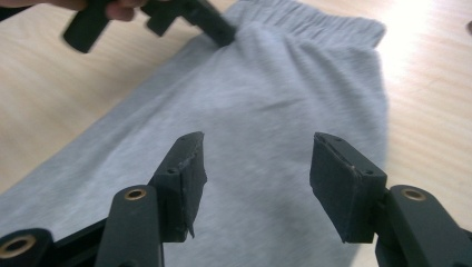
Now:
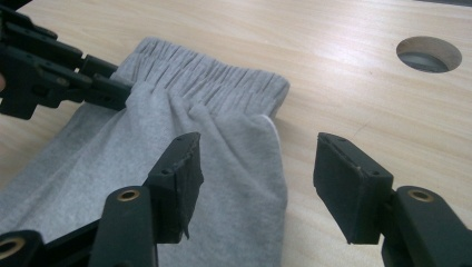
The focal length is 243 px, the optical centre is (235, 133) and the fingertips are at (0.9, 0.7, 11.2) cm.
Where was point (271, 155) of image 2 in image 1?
[376, 74]
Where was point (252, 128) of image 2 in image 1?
[359, 53]
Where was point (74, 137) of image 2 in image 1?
[185, 61]
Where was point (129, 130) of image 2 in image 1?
[243, 55]
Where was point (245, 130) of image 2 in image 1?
[353, 55]
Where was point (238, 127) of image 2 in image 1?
[346, 53]
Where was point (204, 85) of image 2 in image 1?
[308, 27]
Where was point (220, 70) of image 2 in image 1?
[323, 17]
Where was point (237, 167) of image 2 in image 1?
[346, 82]
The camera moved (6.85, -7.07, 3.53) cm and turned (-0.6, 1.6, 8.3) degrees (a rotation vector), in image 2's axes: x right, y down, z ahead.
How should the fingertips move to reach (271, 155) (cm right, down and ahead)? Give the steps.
Match in image 1: (376, 74)
Lens distortion: small
Without the rotation = (376, 74) rotated by (0.6, -1.6, -8.3) degrees = (358, 53)
Disparity in y = 53 - 155 = -102 px
Pixels from centre = 53 - 133 = -80 px
Depth = (focal length * move down - pixels from centre * move ahead) / disparity = (243 * (-7.07) - (-80) * 3.53) / (-102) = (-1718.01 - (-282.4)) / (-102) = -1435.61 / (-102) = 14.1 cm
Right of the camera = (x - centre x) * depth / focal length = (271 - 235) * 14.1 / 243 = 2.1 cm
Down from the camera = (y - centre y) * depth / focal length = (155 - 133) * 14.1 / 243 = 1.3 cm
Offset = (right, down, depth) - fingertips = (2.1, 1.3, 14.1) - (0.9, 0.7, 11.2) = (1.2, 0.6, 2.9) cm
Would the fingertips close on that exact spot? no
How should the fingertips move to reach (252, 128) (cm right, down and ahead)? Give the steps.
Match in image 1: (359, 53)
Lens distortion: small
Without the rotation = (359, 53) rotated by (0.6, -1.6, -8.3) degrees = (338, 35)
Disparity in y = 35 - 128 = -93 px
Pixels from centre = 35 - 133 = -98 px
Depth = (focal length * move down - pixels from centre * move ahead) / disparity = (243 * (-7.07) - (-98) * 3.53) / (-93) = (-1718.01 - (-345.94)) / (-93) = -1372.07 / (-93) = 14.8 cm
Right of the camera = (x - centre x) * depth / focal length = (252 - 235) * 14.8 / 243 = 1.0 cm
Down from the camera = (y - centre y) * depth / focal length = (128 - 133) * 14.8 / 243 = -0.3 cm
Offset = (right, down, depth) - fingertips = (1.0, -0.3, 14.8) - (0.9, 0.7, 11.2) = (0.1, -1.0, 3.6) cm
Would the fingertips close on that exact spot? no
